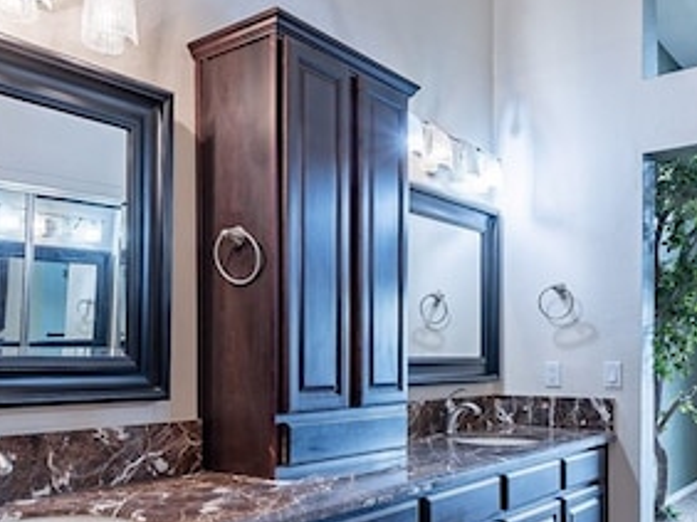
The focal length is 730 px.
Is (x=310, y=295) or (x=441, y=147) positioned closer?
(x=310, y=295)

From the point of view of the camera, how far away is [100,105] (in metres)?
1.95

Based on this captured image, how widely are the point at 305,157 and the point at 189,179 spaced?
0.36 meters

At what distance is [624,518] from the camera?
10.7ft

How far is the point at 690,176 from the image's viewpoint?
379cm

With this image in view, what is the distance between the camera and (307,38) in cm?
224

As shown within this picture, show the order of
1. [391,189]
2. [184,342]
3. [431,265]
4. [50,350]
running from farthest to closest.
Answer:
[431,265] → [391,189] → [184,342] → [50,350]

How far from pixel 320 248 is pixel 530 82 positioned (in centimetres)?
204

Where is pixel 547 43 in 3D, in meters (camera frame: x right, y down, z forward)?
(0.92, -1.01, 3.79)

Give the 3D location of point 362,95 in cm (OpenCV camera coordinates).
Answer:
(3, -52, 247)

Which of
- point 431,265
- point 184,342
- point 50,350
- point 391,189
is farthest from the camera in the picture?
point 431,265

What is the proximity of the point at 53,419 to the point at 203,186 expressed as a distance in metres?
0.84

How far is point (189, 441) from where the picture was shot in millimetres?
2084

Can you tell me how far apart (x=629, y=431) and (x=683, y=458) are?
3881mm

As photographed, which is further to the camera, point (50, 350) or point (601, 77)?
point (601, 77)

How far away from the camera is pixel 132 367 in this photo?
6.34ft

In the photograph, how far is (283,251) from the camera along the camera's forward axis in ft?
6.73

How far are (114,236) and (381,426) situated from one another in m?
1.09

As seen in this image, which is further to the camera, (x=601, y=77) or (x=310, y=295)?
(x=601, y=77)

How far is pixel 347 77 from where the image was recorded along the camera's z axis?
2417 millimetres

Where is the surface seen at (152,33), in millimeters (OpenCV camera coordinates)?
(-585, -655, 2165)

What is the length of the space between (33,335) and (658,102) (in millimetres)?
2848

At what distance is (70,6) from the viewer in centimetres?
193
